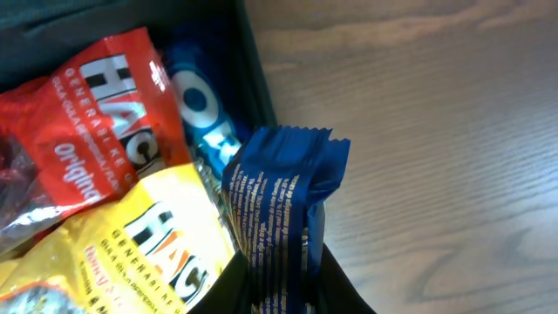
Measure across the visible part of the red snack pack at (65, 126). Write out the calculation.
Real size ≈ 6.2 cm
Endpoints: (42, 78), (101, 201)
Size in the image = √((101 − 42)² + (201 − 78)²) = 136 px
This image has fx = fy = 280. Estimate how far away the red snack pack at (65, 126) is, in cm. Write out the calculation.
Distance = focal length × real size / size in the image = 280 × 6.2 / 136 = 12.8 cm
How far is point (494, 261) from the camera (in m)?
0.26
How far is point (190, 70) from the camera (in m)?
0.14
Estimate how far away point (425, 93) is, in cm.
21.0
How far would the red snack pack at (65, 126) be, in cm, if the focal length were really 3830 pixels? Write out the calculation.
Distance = focal length × real size / size in the image = 3830 × 6.2 / 136 = 174.6 cm
